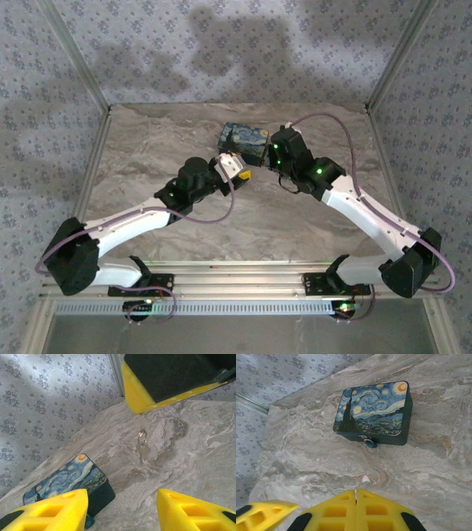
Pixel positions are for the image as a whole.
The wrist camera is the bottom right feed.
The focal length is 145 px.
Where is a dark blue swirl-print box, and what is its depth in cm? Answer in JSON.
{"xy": [374, 415], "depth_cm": 32.3}
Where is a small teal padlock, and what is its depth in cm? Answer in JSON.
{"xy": [371, 443], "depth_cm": 36.1}
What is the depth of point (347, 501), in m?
0.076
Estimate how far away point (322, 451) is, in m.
0.466
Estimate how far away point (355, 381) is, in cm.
49.0
